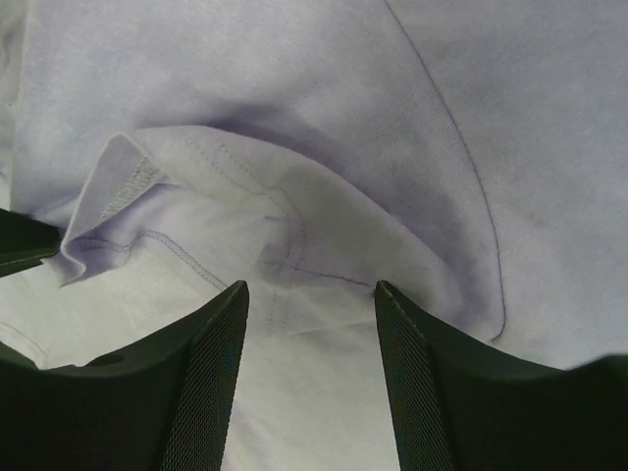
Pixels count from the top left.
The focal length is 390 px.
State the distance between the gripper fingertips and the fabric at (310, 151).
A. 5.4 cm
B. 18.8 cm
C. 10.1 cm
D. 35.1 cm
A. 5.4 cm
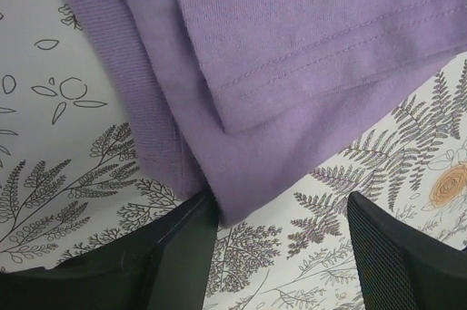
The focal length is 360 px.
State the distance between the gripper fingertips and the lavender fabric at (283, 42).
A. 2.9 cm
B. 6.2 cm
B. 6.2 cm
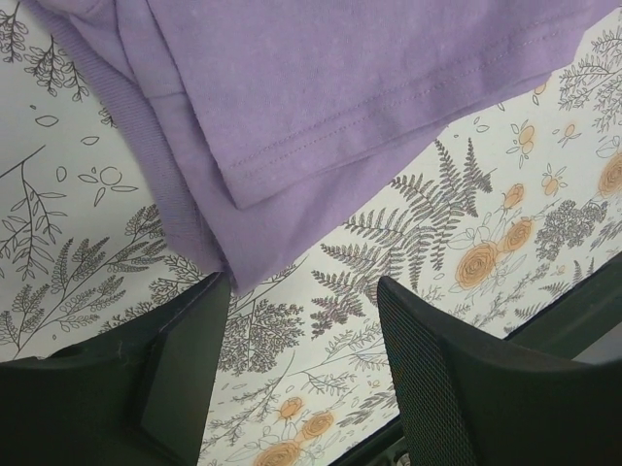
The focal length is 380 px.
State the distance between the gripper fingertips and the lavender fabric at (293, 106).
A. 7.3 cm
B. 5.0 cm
A. 7.3 cm
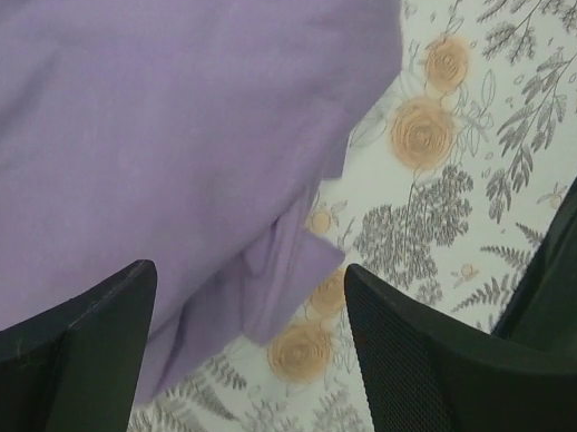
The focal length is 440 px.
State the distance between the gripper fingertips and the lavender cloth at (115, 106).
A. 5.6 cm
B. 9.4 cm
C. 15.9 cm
B. 9.4 cm
